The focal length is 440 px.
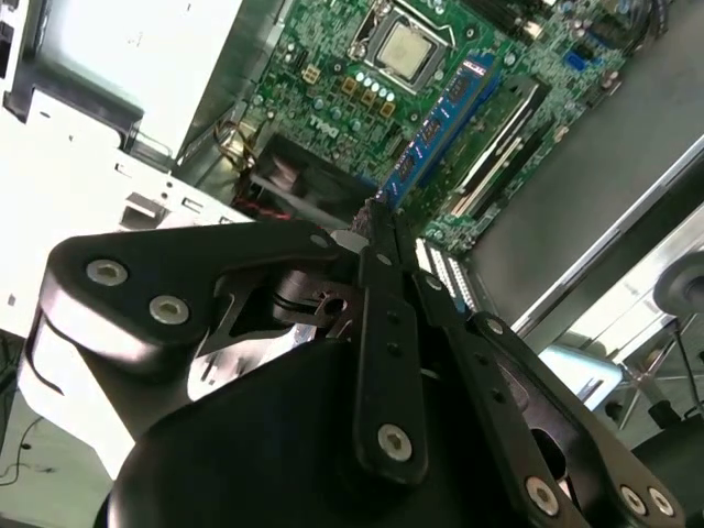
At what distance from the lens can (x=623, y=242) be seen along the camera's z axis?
25.1 cm

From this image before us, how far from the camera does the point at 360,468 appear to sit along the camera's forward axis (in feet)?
0.20

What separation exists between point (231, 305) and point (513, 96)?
280mm

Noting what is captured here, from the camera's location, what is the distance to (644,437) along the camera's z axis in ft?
5.69

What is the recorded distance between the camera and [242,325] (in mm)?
105

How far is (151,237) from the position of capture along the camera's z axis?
88 mm

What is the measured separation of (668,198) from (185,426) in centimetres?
27.1

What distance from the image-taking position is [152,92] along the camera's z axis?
0.731 ft

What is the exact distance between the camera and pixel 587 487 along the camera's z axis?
8.6 centimetres

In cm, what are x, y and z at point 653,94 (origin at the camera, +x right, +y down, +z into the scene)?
(21.5, -11.8, 30.5)

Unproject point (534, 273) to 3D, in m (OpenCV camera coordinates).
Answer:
(0.139, 0.010, 0.330)

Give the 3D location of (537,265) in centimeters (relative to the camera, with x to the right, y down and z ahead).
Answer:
(14.2, 0.4, 33.1)

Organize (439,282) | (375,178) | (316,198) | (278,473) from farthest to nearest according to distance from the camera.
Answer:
(375,178), (316,198), (439,282), (278,473)

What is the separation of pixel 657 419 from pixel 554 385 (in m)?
1.55

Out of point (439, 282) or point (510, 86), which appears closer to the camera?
point (439, 282)

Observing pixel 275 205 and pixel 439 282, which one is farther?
pixel 275 205

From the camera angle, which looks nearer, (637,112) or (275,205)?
(275,205)

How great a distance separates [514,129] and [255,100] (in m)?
0.20

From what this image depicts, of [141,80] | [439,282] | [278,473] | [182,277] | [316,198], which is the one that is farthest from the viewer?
[316,198]

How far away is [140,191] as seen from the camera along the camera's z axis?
235 mm

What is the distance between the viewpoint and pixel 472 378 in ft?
0.28

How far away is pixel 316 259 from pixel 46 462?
2.20 metres

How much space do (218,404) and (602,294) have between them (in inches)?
10.53
